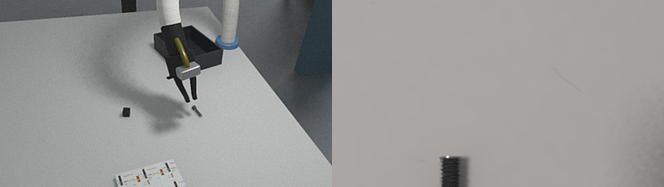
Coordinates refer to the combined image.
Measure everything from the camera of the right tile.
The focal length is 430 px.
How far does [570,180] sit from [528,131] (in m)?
0.022

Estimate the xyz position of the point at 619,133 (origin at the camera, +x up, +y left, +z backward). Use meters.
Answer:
(-0.013, -0.041, -0.144)

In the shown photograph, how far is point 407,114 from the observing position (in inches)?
6.30

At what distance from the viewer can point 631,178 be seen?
0.463 ft

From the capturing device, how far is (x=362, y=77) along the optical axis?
0.545ft

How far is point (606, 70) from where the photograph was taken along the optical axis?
0.149 m

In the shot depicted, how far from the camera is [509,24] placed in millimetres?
159

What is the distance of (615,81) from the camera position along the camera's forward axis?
0.485 ft

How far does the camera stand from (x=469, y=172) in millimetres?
152

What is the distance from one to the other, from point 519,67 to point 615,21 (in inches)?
1.50

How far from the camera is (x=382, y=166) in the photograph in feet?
0.519

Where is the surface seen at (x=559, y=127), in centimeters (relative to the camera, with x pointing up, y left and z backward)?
(-1.2, -2.1, -14.9)

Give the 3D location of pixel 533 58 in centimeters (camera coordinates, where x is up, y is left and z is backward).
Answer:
(1.2, -1.3, -15.5)

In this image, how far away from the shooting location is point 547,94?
0.152m
